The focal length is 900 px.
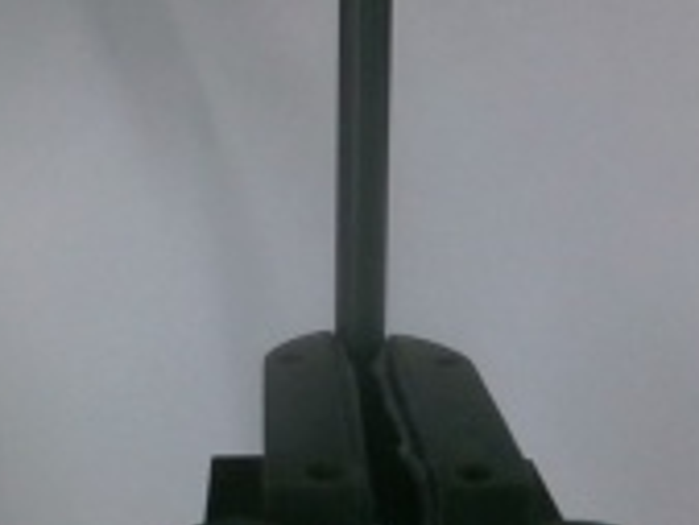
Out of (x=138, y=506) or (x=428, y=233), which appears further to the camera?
(x=428, y=233)

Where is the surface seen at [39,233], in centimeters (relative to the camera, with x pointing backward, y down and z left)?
(-24.4, -0.8, 8.6)

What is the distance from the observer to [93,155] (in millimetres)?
257

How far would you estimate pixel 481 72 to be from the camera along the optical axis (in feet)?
0.835

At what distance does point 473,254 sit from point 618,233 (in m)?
0.034

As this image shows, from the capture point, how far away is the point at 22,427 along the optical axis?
211mm

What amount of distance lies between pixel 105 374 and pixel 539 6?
0.516ft

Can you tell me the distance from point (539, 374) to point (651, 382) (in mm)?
24

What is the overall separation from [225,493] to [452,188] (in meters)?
0.162

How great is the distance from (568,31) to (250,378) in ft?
0.430

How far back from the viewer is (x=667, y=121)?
0.779 ft

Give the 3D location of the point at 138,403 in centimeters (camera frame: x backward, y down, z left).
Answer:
(-21.2, 3.4, 5.1)

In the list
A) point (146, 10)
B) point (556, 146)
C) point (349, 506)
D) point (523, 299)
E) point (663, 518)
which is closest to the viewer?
point (349, 506)

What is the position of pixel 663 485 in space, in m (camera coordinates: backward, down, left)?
(-0.188, 0.047, -0.065)

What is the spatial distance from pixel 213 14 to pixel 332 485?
23.1cm

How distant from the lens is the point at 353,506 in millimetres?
74

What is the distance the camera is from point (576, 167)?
0.234 meters

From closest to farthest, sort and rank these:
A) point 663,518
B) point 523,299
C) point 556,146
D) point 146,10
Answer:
point 663,518 < point 523,299 < point 556,146 < point 146,10

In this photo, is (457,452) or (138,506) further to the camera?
(138,506)

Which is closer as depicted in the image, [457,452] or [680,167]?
[457,452]

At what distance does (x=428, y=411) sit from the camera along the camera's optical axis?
86 millimetres

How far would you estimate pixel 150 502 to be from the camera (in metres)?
0.198

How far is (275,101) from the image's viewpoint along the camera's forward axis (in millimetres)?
259
